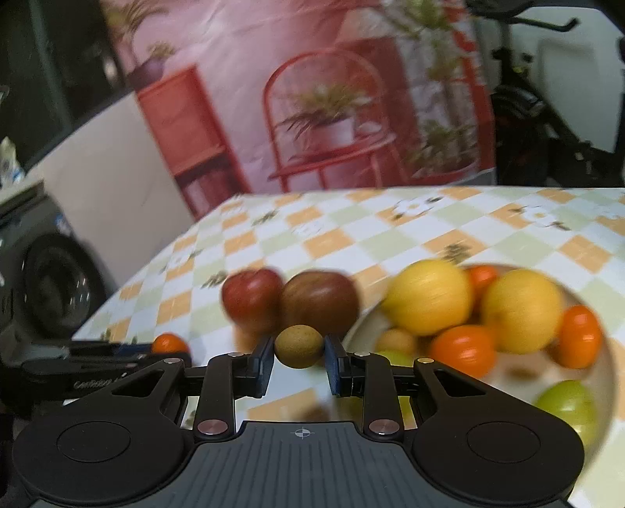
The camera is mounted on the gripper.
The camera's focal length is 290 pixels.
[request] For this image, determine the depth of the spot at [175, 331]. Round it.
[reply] ~0.32m
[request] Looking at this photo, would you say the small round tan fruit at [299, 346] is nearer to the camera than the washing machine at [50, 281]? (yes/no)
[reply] yes
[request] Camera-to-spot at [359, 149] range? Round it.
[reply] ~0.90m
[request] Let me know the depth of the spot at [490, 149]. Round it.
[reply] ~0.97m
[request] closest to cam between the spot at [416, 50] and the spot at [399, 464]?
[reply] the spot at [399, 464]
